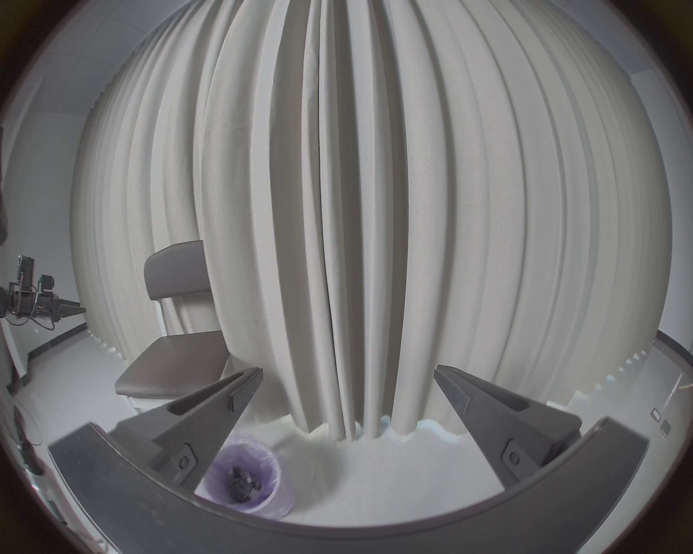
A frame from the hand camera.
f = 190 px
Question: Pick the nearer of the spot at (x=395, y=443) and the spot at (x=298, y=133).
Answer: The spot at (x=298, y=133).

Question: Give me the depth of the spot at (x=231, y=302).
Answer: 52.5 cm.

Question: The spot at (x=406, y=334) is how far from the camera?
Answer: 50.7 cm.

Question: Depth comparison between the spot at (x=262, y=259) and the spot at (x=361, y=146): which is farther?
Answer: The spot at (x=262, y=259).

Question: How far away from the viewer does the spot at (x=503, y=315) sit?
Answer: 40.9 cm.

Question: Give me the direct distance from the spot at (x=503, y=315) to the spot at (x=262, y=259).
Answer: 69.4 cm.

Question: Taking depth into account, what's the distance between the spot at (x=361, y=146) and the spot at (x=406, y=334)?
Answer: 50.5 cm.

